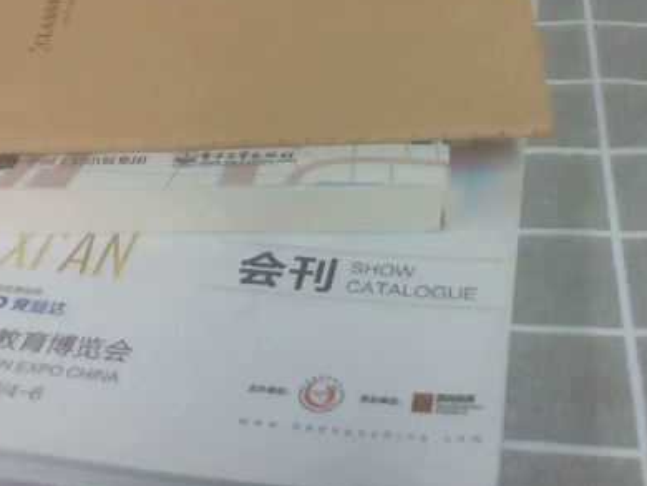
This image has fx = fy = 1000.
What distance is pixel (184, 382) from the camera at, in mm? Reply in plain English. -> Close to 261 mm.
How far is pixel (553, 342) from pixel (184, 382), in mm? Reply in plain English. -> Looks like 98 mm.
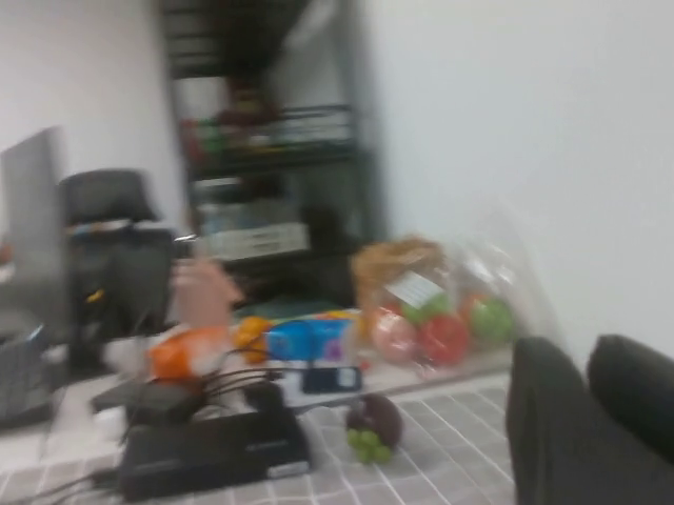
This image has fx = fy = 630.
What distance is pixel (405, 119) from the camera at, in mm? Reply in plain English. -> Close to 1351 mm.
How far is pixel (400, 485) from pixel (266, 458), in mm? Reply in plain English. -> Looks like 137 mm.
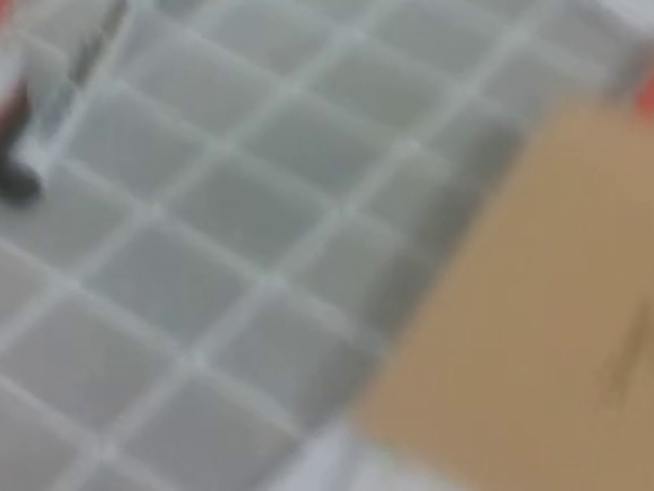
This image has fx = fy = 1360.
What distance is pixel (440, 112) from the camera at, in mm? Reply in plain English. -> Close to 476 mm.
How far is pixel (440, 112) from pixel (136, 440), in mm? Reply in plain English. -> Looks like 171 mm.
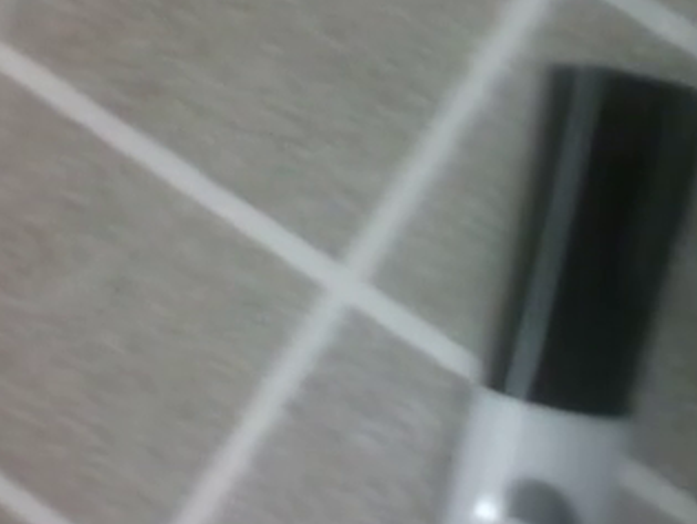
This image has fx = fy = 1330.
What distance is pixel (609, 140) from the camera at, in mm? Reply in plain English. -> Close to 125 mm.
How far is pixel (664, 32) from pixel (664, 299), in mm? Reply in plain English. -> Looks like 27 mm.
